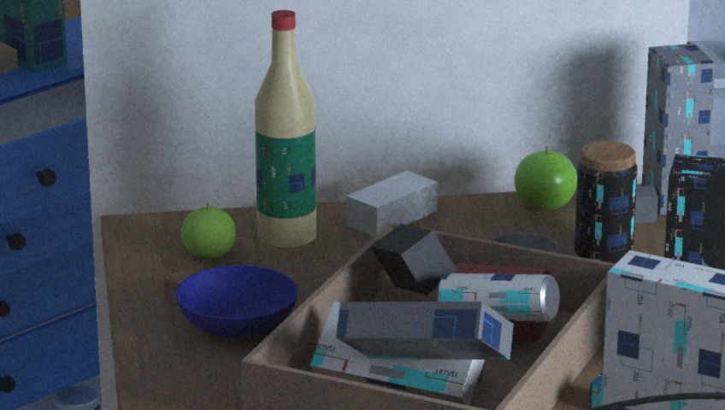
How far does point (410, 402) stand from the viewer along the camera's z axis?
2.53 m

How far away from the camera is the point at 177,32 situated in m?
3.15

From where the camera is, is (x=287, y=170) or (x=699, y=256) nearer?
(x=699, y=256)

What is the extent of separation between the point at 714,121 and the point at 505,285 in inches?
60.16

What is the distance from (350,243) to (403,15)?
1.086 feet

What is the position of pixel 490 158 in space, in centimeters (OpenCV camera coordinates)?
(17.5, -6.4, 328.1)

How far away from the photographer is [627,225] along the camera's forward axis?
2.98m

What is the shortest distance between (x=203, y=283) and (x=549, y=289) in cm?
44.0

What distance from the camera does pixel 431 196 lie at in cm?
313.4

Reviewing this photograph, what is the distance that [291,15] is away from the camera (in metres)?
2.96

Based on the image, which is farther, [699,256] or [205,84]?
[205,84]

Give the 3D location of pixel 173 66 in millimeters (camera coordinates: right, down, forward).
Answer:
(-249, -183, 3163)

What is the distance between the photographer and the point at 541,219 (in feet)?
10.26

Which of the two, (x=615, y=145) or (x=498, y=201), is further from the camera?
(x=498, y=201)

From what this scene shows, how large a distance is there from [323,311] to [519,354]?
23.2cm

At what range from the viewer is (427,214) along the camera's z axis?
10.299 feet

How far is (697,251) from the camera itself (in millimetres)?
2781
